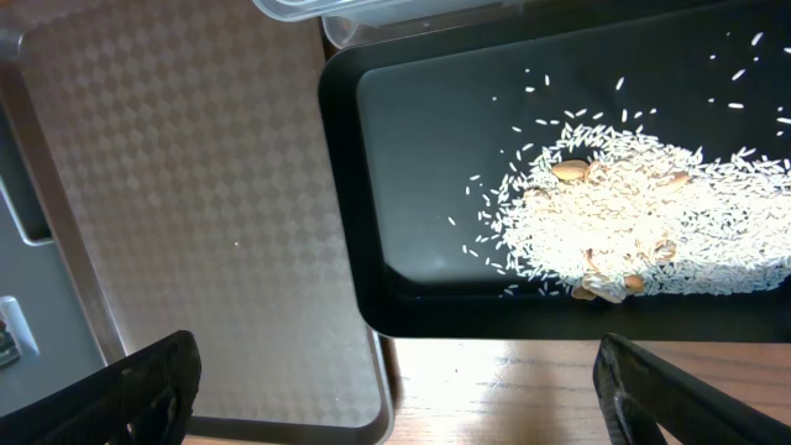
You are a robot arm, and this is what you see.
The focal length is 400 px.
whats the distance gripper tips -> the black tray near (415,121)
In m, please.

0.199 m

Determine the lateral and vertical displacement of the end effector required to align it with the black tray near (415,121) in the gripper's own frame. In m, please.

right by 0.015 m, up by 0.020 m

